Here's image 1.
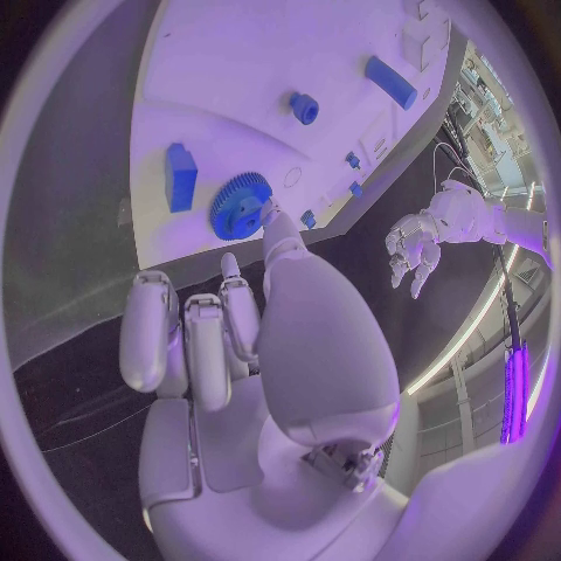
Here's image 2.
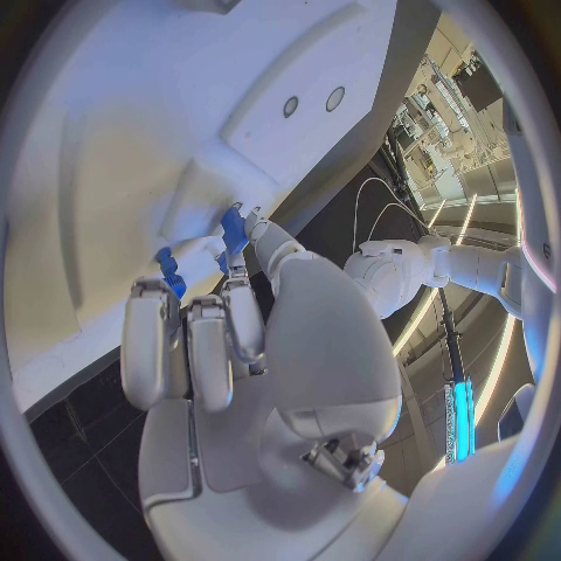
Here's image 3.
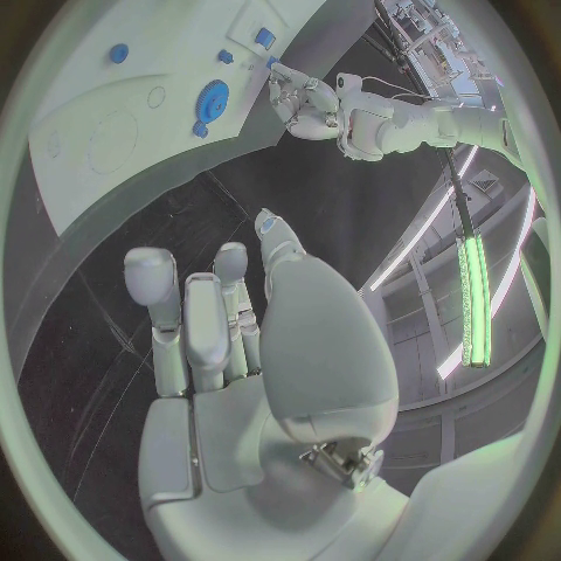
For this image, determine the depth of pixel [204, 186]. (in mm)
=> about 789 mm
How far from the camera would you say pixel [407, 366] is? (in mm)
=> about 1960 mm
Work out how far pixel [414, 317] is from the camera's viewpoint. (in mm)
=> about 2119 mm
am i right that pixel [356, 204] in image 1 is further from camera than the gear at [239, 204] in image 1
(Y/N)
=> Y
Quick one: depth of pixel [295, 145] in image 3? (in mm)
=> about 774 mm
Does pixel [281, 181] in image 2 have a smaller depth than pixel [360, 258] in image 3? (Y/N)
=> Y
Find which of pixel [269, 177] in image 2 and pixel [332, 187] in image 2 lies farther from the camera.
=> pixel [332, 187] in image 2
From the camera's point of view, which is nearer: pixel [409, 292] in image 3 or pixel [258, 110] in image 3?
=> pixel [258, 110] in image 3
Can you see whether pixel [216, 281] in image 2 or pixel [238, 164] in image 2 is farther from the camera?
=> pixel [216, 281] in image 2
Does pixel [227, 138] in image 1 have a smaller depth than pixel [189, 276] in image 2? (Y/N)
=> Y
